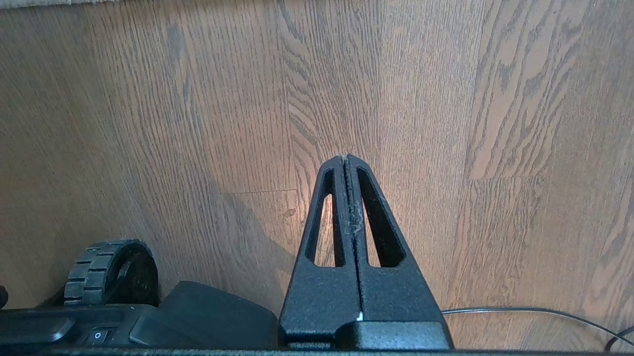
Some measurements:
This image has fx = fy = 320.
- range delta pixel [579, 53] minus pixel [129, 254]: -7.7 cm
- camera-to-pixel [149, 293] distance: 52.1 cm
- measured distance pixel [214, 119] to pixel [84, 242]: 32.3 cm
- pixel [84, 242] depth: 53.4 cm
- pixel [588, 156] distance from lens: 45.9 cm
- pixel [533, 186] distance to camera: 47.6 cm
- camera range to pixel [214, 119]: 44.5 cm
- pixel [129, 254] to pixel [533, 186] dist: 61.7 cm
